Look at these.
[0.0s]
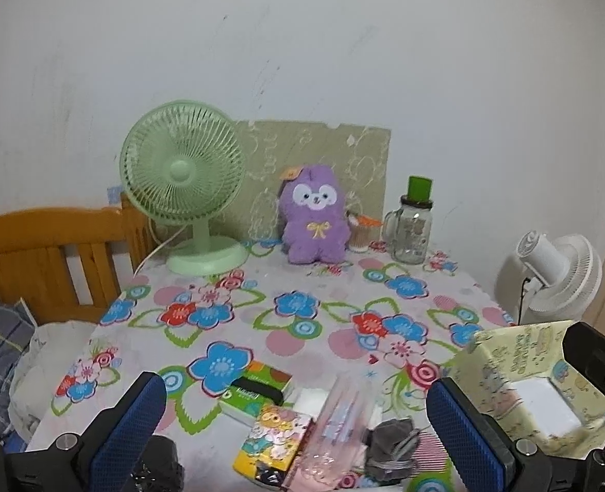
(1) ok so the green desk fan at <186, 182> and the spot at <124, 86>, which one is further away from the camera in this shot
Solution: the spot at <124, 86>
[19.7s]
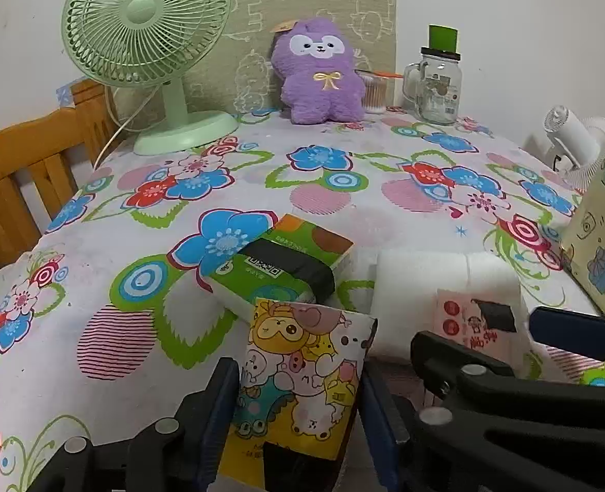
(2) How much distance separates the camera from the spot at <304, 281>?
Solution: 16.2cm
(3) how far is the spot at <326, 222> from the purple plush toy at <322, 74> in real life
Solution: 32.2cm
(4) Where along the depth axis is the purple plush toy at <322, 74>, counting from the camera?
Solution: 44.6cm
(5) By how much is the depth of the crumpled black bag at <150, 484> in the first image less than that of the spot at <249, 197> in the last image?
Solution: 10.7cm
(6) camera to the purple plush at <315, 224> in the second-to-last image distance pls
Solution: 63.4cm
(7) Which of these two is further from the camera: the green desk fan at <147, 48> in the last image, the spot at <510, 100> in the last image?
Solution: the spot at <510, 100> in the last image
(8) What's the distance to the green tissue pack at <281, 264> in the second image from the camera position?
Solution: 17.1cm
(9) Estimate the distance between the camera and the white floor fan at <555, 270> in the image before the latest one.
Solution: 66.5cm
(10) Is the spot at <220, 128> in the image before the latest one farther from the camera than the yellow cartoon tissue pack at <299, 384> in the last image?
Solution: yes
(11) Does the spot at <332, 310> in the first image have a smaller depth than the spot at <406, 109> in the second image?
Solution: yes
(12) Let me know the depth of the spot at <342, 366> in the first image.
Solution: 37.4cm
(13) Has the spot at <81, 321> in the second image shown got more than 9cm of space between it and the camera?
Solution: yes
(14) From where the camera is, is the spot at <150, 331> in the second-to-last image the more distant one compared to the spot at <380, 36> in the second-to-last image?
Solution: no
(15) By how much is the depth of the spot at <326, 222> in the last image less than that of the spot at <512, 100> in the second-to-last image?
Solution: 43.0cm
